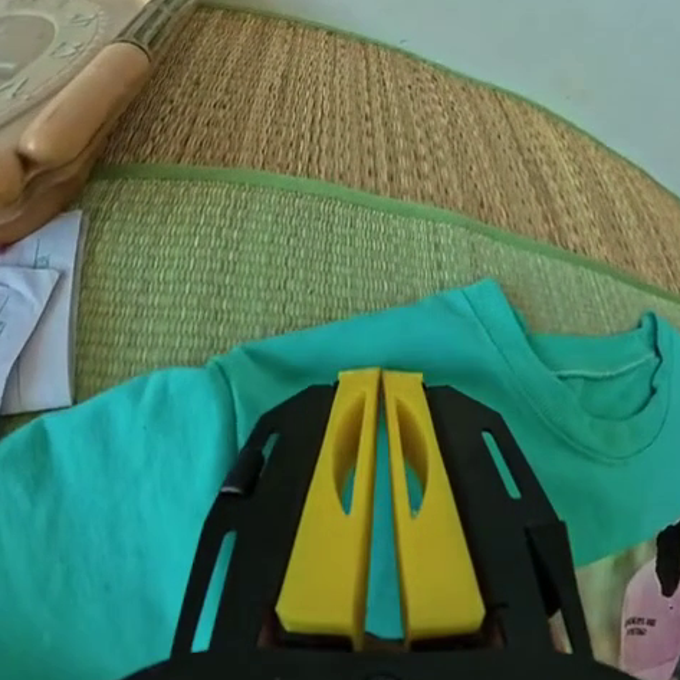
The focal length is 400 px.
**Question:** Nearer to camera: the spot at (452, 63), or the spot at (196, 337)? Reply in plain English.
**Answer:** The spot at (196, 337) is nearer.

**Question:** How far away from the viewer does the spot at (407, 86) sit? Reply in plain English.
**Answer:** 503 millimetres.

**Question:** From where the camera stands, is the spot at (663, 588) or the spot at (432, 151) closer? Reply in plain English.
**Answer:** The spot at (663, 588), by the look of it.

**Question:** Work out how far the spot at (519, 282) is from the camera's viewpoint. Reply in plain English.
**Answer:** Approximately 389 millimetres.

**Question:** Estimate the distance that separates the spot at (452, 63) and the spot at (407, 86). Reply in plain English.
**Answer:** Just about 150 millimetres.

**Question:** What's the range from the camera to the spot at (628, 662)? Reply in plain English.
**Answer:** That's 230 millimetres.

